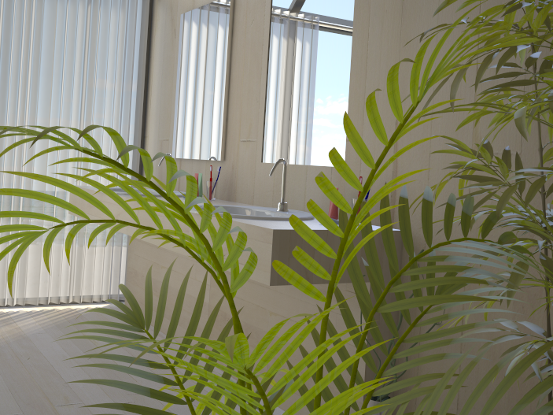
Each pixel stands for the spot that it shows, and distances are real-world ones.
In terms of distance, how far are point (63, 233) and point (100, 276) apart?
379mm

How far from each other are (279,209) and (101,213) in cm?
125

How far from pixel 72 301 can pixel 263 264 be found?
2.63 meters

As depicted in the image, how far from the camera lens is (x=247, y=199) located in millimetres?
3413

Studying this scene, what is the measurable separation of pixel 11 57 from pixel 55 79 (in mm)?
287

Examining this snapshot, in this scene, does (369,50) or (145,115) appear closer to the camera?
(369,50)

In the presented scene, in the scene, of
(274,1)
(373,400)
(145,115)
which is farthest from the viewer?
(145,115)

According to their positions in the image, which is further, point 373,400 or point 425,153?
point 425,153

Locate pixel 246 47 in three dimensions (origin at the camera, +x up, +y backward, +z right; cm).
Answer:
(80, -346, -15)

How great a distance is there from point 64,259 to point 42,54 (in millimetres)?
1283

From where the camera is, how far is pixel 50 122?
13.9 feet

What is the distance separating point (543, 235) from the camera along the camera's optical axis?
4.09 feet

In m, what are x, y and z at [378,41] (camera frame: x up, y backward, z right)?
(0.62, -2.58, 0.38)

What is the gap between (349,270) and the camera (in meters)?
0.96

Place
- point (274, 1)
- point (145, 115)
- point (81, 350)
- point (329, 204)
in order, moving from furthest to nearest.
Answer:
point (145, 115) > point (81, 350) > point (274, 1) > point (329, 204)

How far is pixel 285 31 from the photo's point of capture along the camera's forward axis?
3149mm

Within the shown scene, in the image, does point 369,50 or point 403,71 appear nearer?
point 403,71

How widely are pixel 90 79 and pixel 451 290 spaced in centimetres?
369

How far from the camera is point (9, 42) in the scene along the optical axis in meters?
4.02

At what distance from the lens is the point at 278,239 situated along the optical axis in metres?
2.19

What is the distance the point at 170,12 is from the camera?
4.32 m

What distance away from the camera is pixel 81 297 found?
4.39 metres

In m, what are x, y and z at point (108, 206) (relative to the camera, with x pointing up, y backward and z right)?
(0.00, -3.57, -0.86)
